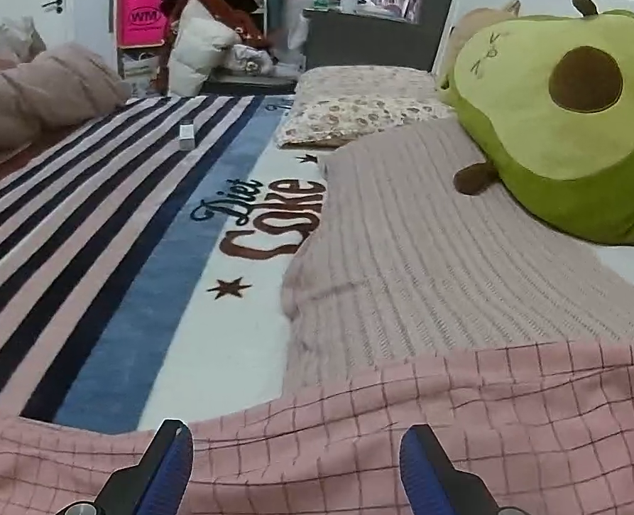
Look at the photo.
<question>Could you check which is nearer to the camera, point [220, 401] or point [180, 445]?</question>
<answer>point [180, 445]</answer>
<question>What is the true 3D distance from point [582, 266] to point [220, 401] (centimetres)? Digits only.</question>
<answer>31.0</answer>
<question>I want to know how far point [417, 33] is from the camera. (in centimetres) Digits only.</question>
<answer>124.9</answer>
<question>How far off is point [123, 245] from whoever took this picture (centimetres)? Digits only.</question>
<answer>47.4</answer>
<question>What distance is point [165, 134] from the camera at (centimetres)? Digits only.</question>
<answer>86.9</answer>
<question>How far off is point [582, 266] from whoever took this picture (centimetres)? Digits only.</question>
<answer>32.2</answer>
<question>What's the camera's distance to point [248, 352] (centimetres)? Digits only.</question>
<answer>33.7</answer>
